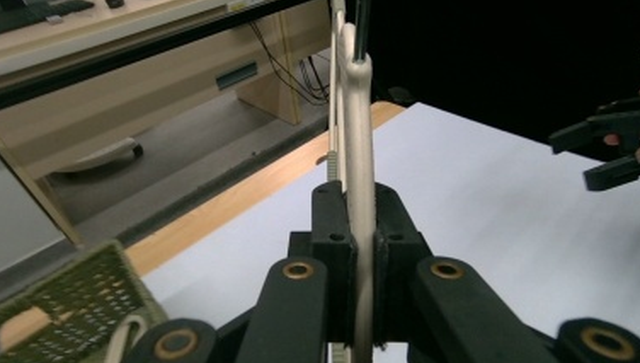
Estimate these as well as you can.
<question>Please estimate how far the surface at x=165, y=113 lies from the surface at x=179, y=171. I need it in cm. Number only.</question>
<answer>34.8</answer>
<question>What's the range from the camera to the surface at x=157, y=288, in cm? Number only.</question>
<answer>48.1</answer>
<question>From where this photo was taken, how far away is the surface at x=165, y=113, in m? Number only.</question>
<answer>1.484</answer>
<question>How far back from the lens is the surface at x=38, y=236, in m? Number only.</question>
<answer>1.301</answer>
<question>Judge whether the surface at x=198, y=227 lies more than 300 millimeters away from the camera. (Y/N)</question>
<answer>Y</answer>
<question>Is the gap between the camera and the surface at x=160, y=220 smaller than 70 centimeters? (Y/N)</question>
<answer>N</answer>
